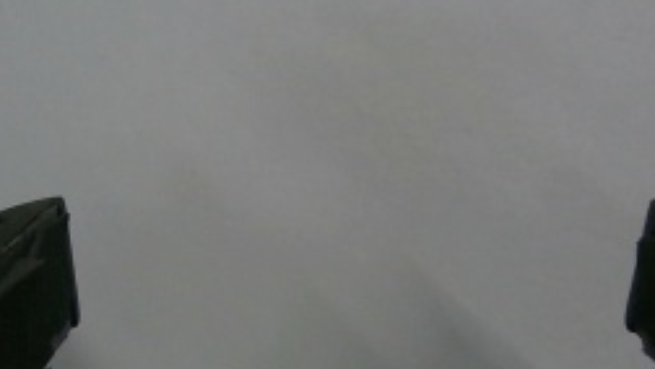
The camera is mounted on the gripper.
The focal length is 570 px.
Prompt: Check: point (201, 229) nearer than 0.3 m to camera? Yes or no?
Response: Yes.

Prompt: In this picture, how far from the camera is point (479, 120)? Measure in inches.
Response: 6.4

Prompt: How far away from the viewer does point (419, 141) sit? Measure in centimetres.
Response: 15.9

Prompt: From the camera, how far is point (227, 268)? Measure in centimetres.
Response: 14.3

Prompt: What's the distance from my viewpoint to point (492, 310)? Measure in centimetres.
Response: 14.0

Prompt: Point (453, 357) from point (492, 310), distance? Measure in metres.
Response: 0.015

